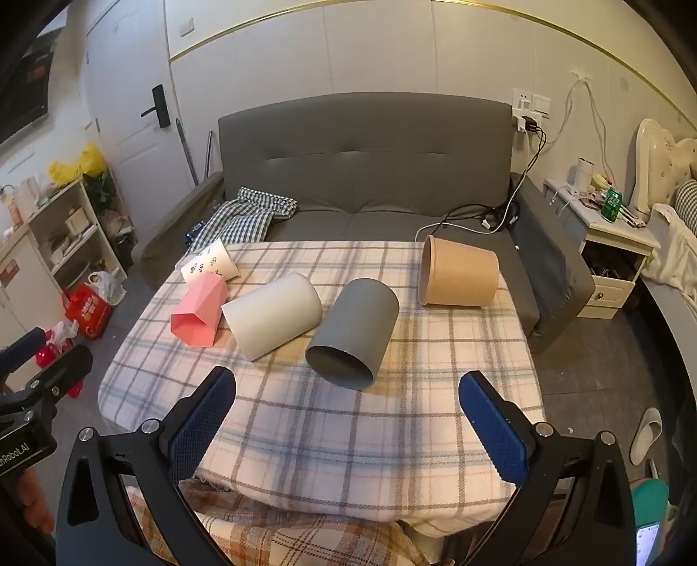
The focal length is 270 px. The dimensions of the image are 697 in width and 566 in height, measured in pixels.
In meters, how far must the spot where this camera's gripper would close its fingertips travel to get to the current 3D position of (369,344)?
0.108

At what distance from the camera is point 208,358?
0.303m

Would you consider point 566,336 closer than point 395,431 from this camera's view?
No

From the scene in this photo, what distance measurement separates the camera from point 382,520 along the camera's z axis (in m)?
0.164

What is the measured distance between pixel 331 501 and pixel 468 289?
26.6 cm

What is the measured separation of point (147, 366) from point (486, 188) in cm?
105.7

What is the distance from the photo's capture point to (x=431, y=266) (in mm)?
288

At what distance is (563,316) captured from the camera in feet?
1.691

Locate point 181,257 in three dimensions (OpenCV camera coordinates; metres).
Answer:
(-0.643, -0.136, 0.883)

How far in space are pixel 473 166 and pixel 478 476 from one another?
36.19 inches

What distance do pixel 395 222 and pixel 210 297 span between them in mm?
720

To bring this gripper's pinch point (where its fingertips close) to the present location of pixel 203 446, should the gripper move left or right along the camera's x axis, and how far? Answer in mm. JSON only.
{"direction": "left", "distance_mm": 51}

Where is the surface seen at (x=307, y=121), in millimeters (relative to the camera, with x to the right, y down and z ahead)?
(-149, -626, 830)

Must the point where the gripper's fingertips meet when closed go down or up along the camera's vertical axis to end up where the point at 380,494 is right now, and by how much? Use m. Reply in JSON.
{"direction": "down", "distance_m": 0.136}

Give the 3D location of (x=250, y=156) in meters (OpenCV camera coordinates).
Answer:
(-0.400, -0.559, 0.947)

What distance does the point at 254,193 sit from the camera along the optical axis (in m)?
0.997

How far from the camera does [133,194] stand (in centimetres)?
132.2

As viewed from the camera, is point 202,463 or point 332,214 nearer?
point 202,463

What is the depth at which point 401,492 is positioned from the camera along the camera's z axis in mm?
181

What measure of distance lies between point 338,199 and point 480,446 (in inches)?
36.89

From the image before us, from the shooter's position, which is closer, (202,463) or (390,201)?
(202,463)

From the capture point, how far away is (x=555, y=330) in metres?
0.561

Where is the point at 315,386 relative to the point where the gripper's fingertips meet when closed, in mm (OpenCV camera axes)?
(-36, 62, 141)

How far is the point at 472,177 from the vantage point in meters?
0.815

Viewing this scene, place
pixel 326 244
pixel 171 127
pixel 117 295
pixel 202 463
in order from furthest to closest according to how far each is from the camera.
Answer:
pixel 117 295 > pixel 171 127 > pixel 326 244 > pixel 202 463

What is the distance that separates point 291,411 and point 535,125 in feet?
3.637

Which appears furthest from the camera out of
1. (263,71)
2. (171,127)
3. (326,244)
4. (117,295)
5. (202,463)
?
(117,295)
